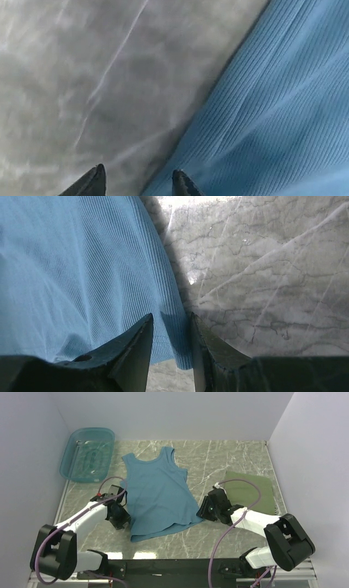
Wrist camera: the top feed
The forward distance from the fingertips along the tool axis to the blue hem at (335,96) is 0.033 metres.
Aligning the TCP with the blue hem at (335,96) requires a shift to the right.
